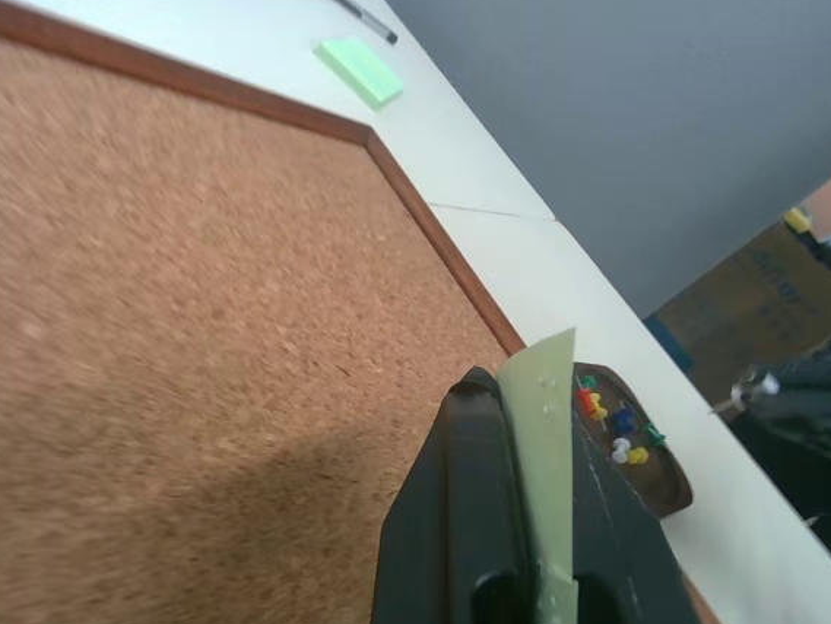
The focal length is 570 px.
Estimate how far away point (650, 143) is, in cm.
68.5
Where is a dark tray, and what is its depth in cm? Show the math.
Pixel: (659, 480)
Endpoints: (579, 362), (673, 512)
Size in the image = sqrt((673 - 579)**2 + (512 - 362)**2) = 177 px
True size ~ 9.1 cm
Distance = focal length * true size / size in the image = 570 * 9.1 / 177 = 29.3 cm
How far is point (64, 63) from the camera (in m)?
0.17
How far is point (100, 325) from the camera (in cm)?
12.3
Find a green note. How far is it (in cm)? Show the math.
Pixel: (351, 59)
Endpoints: (330, 39), (393, 99)
Size in the image = sqrt((393 - 330)**2 + (99 - 39)**2) = 87 px
True size ~ 5.5 cm
Distance = focal length * true size / size in the image = 570 * 5.5 / 87 = 36.0 cm
